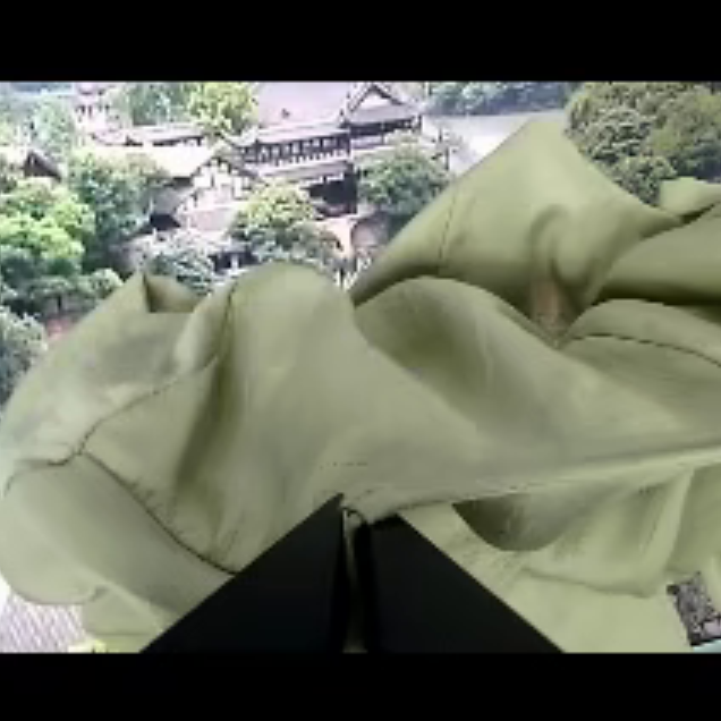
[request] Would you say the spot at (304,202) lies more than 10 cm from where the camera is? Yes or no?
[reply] yes
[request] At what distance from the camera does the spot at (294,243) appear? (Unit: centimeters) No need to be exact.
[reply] 33 cm
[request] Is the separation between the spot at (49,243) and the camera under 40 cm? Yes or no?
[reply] yes
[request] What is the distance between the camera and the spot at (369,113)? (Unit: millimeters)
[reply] 335 mm
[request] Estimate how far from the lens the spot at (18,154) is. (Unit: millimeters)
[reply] 303 mm
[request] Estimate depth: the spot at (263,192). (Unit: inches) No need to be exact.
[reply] 13 in
